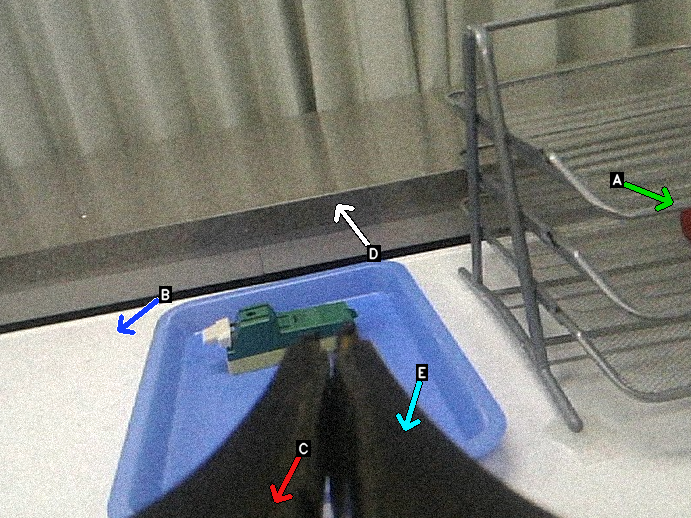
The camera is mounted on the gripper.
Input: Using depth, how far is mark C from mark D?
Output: 0.680 m
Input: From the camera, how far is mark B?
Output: 0.717 m
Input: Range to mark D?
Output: 0.745 m
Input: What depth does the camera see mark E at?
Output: 0.086 m
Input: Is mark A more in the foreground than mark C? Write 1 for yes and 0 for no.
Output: 0
